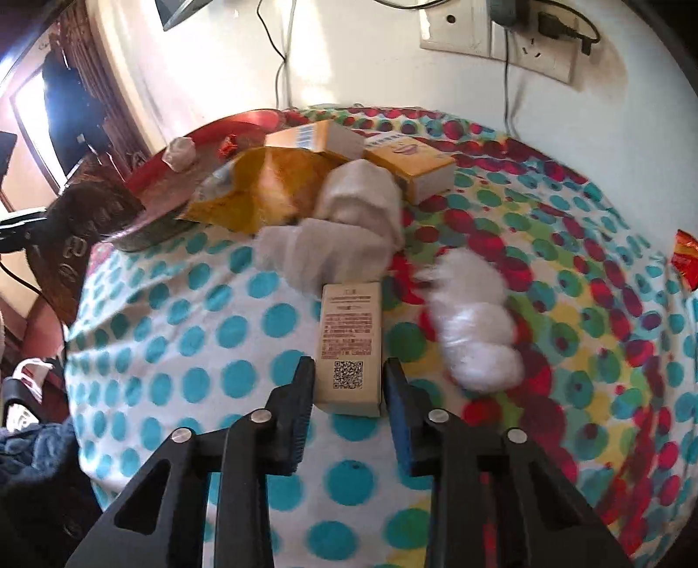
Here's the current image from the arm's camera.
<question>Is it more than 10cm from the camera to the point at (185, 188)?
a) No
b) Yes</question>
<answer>b</answer>
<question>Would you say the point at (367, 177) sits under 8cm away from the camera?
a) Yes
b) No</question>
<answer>b</answer>
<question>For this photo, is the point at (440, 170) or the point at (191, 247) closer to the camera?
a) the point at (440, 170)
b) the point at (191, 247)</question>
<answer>a</answer>
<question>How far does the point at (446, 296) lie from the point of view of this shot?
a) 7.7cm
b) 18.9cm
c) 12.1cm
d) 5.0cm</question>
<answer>c</answer>
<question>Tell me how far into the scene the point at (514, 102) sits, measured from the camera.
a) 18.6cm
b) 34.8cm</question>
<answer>a</answer>
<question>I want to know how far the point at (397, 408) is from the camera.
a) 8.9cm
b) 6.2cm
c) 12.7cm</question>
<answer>a</answer>
